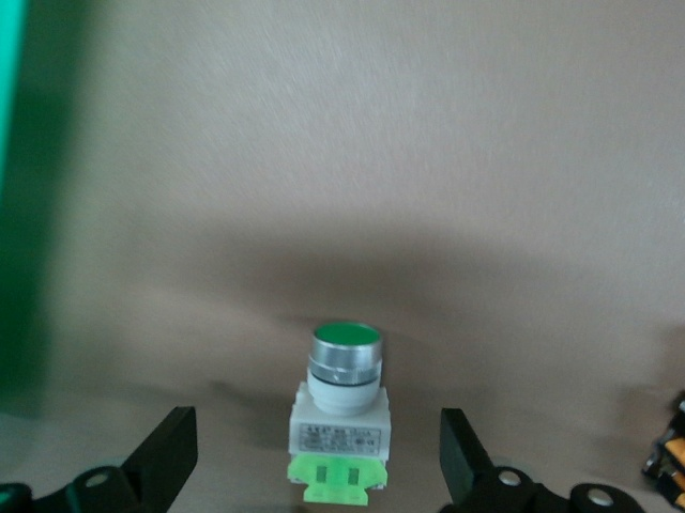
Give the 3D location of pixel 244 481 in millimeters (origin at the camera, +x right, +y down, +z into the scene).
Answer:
(-46, 99, 186)

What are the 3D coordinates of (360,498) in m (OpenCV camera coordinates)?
(0.005, 0.087, 0.150)

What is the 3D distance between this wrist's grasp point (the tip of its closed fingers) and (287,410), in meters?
0.020

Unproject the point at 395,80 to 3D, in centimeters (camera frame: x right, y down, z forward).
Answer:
(1.8, -6.5, 14.9)

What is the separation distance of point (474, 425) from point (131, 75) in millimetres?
193

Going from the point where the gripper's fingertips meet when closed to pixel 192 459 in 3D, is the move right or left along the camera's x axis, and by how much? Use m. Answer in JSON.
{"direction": "left", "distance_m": 0.044}

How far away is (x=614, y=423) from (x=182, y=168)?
206mm

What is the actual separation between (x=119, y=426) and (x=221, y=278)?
8.3 centimetres

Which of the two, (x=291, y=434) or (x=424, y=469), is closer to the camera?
(x=291, y=434)

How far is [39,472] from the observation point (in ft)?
0.604

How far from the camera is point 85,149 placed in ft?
0.502

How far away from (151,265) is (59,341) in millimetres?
52

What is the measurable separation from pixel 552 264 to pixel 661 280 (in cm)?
4.4

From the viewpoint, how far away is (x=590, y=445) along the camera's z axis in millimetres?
178

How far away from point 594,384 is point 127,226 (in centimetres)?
20.0

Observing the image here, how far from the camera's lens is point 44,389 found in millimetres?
175

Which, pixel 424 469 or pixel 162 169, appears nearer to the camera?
pixel 162 169

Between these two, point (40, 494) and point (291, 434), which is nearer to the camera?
point (291, 434)

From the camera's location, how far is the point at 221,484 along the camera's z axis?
0.611 feet

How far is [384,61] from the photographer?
147 millimetres

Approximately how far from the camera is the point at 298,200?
6.24 inches

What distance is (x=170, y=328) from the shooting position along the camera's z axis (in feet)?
0.558

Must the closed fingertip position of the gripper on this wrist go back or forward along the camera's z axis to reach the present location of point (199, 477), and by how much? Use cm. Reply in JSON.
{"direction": "forward", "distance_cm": 2.1}

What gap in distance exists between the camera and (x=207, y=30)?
146 millimetres

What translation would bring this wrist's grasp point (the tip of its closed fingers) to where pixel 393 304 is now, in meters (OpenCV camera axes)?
(0.029, -0.045, 0.002)
